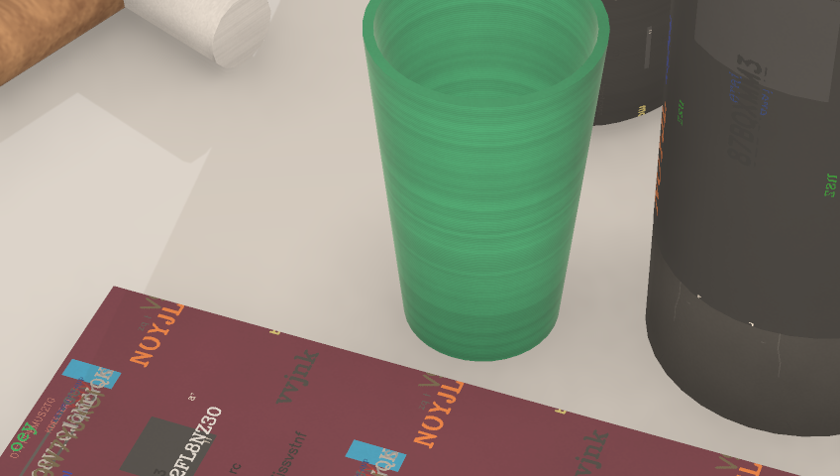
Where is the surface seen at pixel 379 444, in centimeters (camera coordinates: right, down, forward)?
(-1.1, 5.7, 67.0)

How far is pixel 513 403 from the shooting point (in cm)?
68.0

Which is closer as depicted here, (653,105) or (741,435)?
(741,435)

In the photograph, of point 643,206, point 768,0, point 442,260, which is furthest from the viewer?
point 643,206

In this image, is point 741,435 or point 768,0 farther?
point 741,435

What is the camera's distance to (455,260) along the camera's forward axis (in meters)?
0.677

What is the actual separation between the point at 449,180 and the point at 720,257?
7.6 cm

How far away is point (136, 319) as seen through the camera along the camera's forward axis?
704 millimetres

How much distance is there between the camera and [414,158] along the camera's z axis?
653 millimetres

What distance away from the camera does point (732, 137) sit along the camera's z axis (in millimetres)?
625

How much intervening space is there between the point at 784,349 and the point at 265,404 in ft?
0.471

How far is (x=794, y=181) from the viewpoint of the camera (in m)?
0.623

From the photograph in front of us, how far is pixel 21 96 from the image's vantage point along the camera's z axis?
2.610 feet

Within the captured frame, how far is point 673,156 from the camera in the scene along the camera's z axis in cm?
65.6

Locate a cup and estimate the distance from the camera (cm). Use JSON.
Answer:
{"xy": [483, 159], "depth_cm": 64.4}

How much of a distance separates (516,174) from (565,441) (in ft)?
0.252

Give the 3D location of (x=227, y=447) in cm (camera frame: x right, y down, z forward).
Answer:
(-5.3, 5.7, 66.9)

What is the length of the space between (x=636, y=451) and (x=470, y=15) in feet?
0.427
